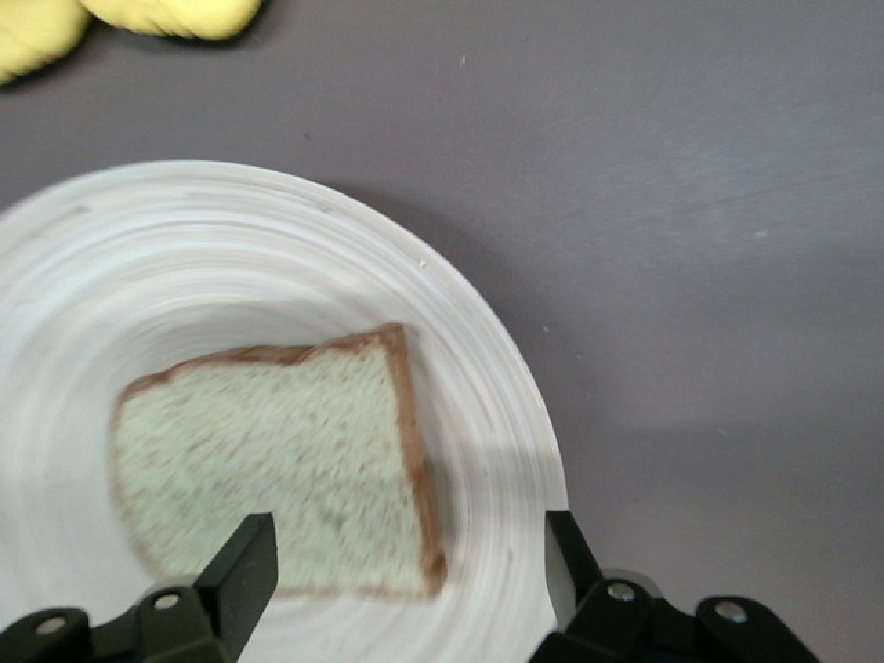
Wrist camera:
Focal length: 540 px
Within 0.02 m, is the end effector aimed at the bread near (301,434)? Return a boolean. False
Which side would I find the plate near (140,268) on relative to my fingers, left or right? Left.
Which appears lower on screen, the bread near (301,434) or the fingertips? The fingertips.
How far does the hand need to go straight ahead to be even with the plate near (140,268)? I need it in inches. 2.6 in.
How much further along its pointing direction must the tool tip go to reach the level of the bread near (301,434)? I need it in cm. 5.4 cm.
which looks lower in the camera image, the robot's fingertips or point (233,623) Point (233,623).
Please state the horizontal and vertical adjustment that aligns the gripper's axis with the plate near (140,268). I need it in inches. Left: 4.5 in, then up: 3.1 in.
